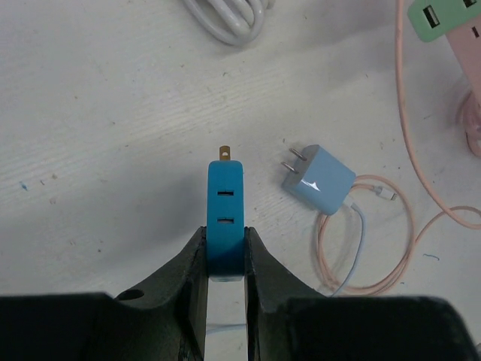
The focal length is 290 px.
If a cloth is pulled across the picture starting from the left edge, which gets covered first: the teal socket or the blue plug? the teal socket
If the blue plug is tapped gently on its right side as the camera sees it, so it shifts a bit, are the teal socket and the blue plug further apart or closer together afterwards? closer together
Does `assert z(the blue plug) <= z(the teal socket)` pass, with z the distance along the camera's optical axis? no
